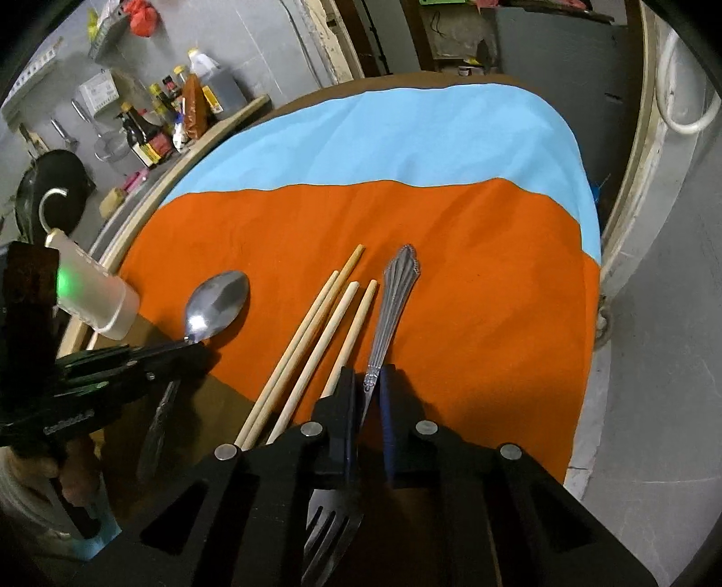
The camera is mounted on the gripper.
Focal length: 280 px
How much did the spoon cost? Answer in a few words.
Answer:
Can't tell from the photo.
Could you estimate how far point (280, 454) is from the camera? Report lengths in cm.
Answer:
6.7 centimeters
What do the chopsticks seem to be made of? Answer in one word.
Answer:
Wood
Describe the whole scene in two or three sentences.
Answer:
A black gripper reaches over a table covered with a light blue, orange and brown cloth, where a spoon, a fork and several chopsticks are laid out. Another black gripper is at the left, with a hand near it. Behind the table are a tiled wall and a counter with bottles and kitchen items.
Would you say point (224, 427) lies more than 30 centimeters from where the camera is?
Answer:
no
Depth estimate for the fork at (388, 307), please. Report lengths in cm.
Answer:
13.4 centimeters
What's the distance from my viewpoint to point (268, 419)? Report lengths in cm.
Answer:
12.3 centimeters
